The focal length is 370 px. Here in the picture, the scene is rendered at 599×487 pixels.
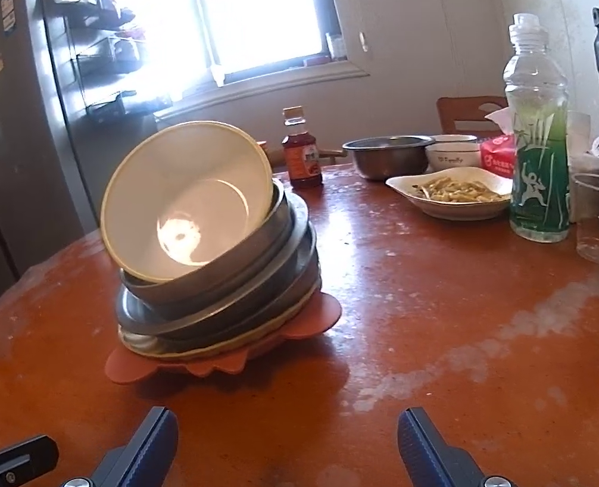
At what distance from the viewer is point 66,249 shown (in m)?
0.675

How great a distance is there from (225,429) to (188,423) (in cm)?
2.6

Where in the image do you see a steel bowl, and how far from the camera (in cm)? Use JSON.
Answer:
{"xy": [386, 155], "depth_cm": 59.2}

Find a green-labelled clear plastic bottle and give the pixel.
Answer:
(538, 145)

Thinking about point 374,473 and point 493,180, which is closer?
point 374,473

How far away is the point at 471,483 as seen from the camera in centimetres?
6.6

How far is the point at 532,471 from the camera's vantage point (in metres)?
0.117

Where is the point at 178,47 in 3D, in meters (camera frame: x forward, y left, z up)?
(1.479, 0.540, 0.936)

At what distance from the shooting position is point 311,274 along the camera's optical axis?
22.4cm

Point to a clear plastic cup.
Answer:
[598, 217]

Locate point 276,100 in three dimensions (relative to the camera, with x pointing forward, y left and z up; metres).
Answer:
(1.451, 0.090, 0.598)

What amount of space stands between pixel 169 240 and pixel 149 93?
1.224 metres

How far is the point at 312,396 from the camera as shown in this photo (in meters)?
0.192

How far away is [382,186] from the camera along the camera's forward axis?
59.6 centimetres

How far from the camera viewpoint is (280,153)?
1.491 metres

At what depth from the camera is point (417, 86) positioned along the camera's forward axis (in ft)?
4.415

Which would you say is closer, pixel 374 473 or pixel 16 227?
pixel 374 473

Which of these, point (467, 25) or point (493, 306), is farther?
point (467, 25)

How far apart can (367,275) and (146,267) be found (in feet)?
0.612

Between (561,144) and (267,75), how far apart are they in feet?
4.389
